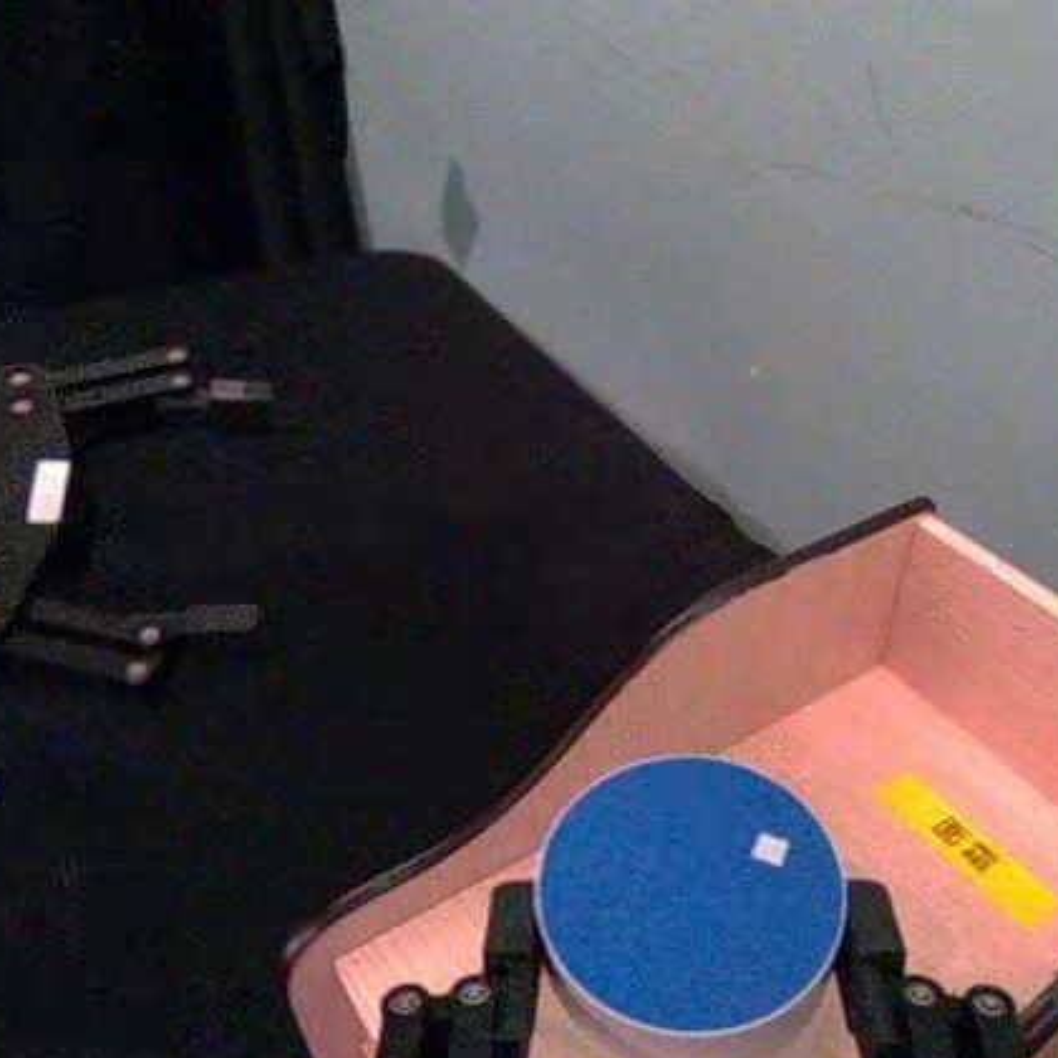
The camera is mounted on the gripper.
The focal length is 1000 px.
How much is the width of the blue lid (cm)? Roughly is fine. around 5 cm
